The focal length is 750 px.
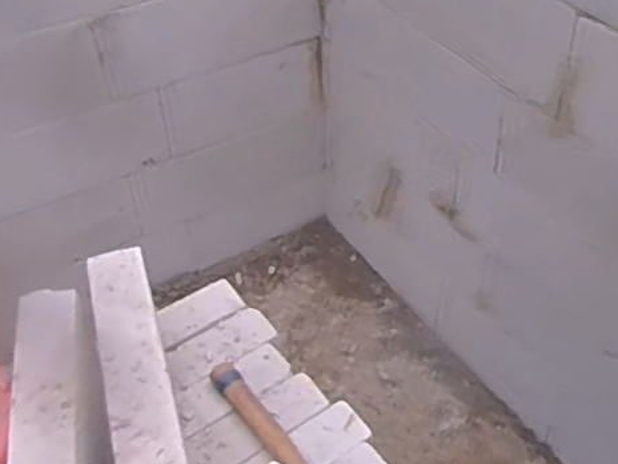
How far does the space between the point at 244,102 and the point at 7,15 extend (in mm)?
547

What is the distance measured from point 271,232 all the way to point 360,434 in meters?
0.982

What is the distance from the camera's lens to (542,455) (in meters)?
1.581

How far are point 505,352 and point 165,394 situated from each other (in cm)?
97.6

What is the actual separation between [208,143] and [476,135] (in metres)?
0.656

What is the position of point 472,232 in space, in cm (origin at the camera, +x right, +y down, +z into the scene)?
(35.1, 0.0, 156.6)

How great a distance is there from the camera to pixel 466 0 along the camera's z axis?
124.6cm

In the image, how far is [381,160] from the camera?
1.724 m

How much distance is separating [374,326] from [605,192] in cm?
80.8

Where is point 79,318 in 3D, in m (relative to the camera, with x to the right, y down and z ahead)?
(-0.284, 0.106, 0.974)

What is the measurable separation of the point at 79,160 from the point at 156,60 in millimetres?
264

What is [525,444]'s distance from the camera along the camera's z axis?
1610 millimetres

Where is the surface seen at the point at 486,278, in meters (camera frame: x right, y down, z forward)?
(0.388, 0.098, 1.594)

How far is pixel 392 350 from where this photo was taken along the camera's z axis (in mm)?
1825

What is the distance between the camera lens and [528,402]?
5.290 ft

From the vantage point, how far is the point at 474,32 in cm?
127.2

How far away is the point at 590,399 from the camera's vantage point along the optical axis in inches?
57.04

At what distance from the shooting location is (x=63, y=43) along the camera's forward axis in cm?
144.0
